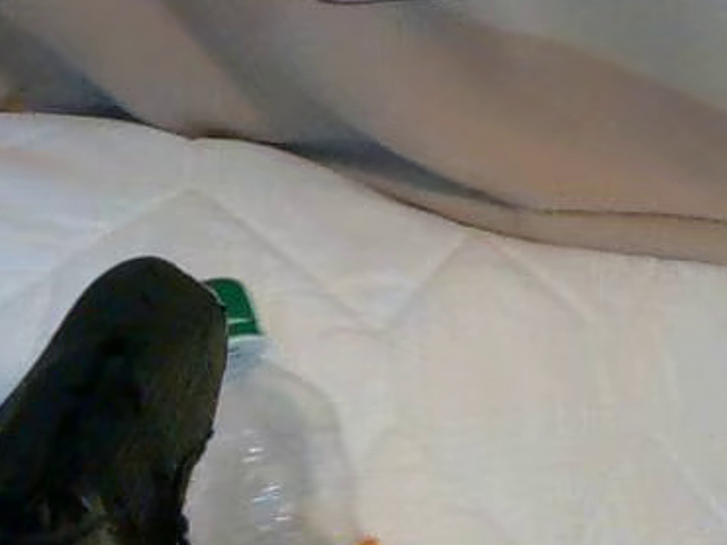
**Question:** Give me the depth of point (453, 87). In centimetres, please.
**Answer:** 31cm

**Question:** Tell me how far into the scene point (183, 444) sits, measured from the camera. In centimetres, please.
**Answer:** 9cm

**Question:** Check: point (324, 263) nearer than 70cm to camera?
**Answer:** yes

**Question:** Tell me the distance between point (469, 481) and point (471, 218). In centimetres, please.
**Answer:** 11cm

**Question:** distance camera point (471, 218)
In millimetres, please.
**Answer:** 351mm

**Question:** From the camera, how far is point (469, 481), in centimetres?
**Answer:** 30cm

